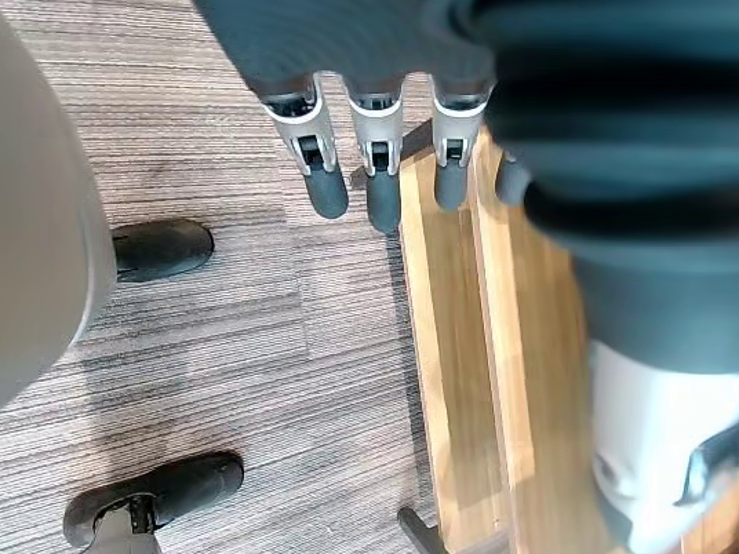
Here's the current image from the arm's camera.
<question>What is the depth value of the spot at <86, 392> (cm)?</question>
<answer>About 49 cm</answer>
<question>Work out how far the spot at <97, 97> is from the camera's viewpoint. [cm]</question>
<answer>About 48 cm</answer>
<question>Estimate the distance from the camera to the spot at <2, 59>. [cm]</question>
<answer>About 16 cm</answer>
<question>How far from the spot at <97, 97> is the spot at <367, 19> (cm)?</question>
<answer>About 55 cm</answer>
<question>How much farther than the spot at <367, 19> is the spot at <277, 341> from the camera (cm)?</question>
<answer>About 50 cm</answer>
